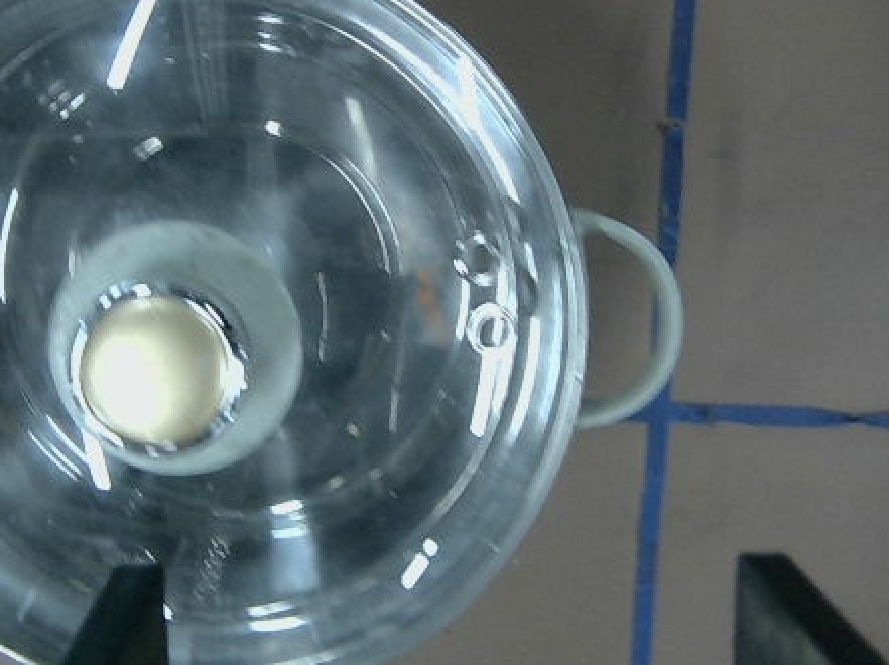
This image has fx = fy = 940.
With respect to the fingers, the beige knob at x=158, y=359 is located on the left.
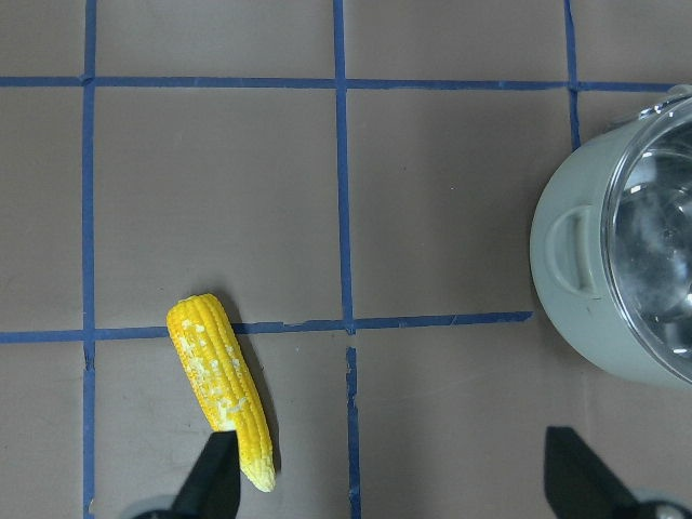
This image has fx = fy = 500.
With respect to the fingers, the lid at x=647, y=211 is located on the right.
